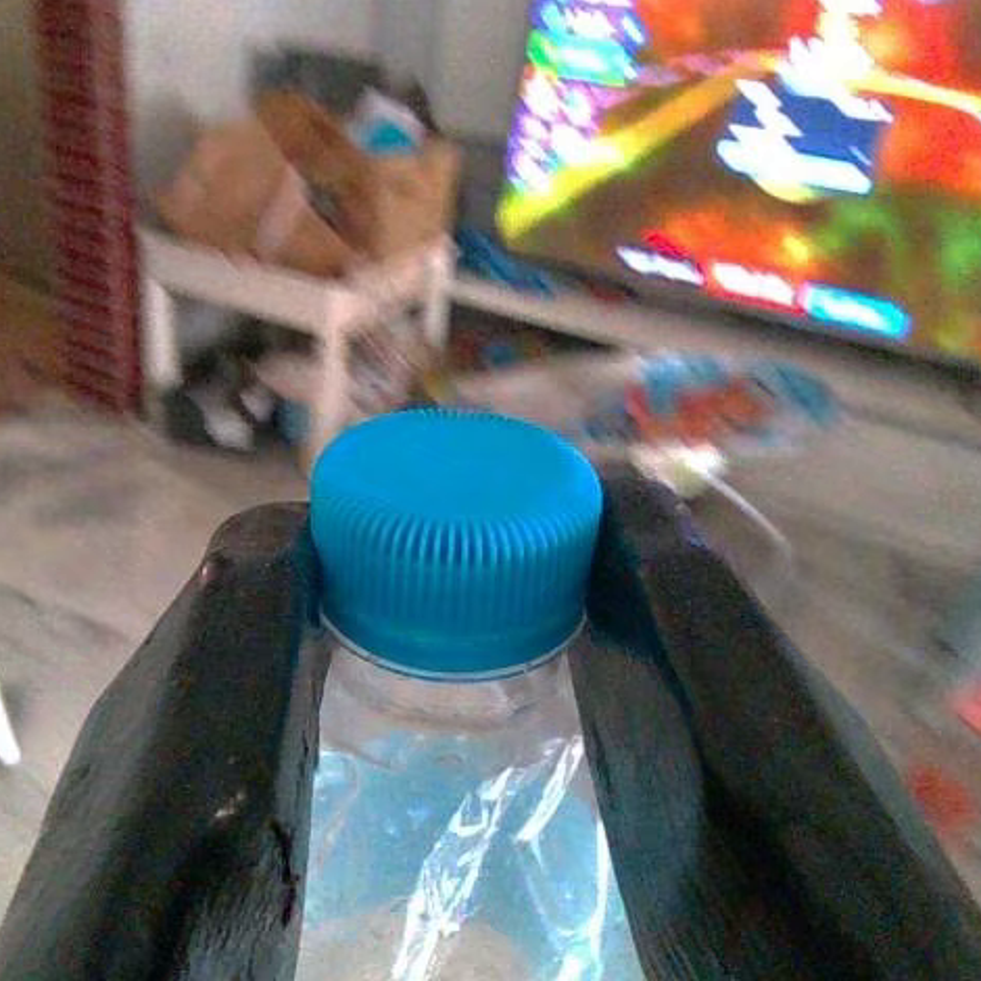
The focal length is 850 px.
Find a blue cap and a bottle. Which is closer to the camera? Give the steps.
Blue cap: pixel (453, 516), depth ≈ 7.9 cm
Bottle: pixel (458, 856), depth ≈ 10.4 cm
Depths: 7.9 < 10.4
Closer: blue cap
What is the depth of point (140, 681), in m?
0.07
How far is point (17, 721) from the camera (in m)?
1.08
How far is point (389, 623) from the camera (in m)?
0.08
